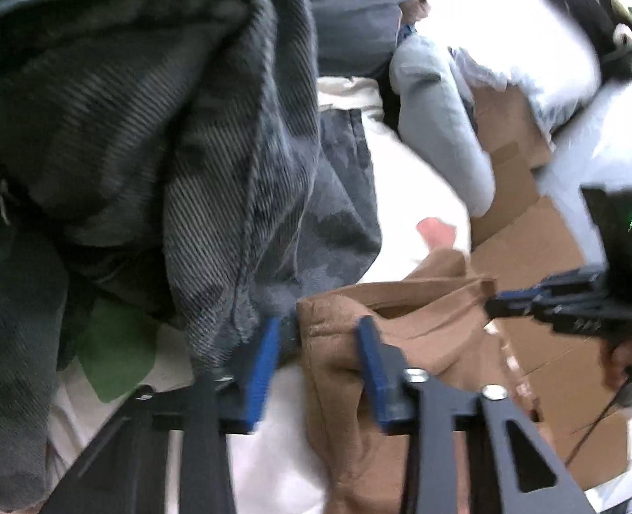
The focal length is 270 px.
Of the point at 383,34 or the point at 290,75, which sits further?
the point at 383,34

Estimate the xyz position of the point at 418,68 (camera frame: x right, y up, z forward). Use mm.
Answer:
(117, 216, 237)

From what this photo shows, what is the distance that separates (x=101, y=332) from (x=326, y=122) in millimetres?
232

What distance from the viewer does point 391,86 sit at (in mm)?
305

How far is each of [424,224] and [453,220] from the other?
0.202ft

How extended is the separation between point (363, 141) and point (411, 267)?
0.406 feet

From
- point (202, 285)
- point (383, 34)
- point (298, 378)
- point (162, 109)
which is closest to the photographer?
point (162, 109)

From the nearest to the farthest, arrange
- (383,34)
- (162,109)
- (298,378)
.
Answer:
(162,109), (298,378), (383,34)

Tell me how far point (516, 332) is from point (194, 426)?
1.866ft

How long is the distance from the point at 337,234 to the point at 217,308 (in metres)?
0.100

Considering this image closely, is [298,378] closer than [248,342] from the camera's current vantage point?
No

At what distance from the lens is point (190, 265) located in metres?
0.067

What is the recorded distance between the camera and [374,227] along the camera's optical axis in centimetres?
18.3

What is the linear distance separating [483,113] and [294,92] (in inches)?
19.53

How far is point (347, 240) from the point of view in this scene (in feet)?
0.546

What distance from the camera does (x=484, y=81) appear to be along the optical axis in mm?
328

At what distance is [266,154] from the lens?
64 millimetres

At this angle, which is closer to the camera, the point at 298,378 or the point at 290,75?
the point at 290,75

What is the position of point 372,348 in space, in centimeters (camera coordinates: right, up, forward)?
(2.0, -3.3, 9.2)

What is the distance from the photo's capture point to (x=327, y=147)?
0.211 m

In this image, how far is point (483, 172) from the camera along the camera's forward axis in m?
0.298

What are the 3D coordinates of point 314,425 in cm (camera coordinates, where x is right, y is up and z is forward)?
(-0.1, -8.5, 11.8)

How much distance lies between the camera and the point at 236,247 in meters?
0.070
